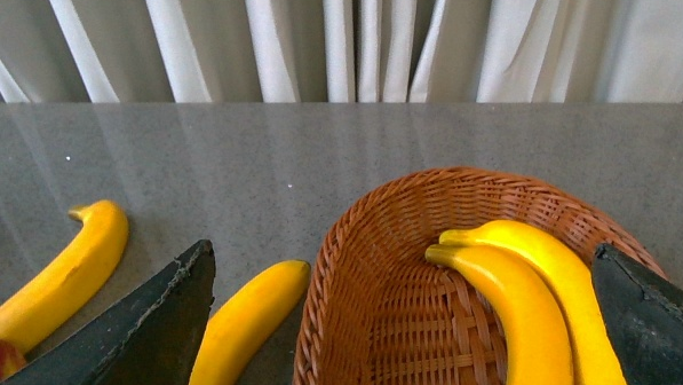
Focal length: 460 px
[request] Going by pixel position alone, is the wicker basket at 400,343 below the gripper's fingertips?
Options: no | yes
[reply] yes
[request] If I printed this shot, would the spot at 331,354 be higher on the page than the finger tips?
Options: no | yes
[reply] no
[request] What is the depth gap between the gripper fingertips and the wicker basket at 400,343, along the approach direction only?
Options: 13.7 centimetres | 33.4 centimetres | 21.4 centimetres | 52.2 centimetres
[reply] 13.7 centimetres
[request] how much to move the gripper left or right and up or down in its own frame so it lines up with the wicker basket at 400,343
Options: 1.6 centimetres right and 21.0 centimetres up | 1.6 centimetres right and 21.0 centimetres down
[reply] 1.6 centimetres right and 21.0 centimetres down
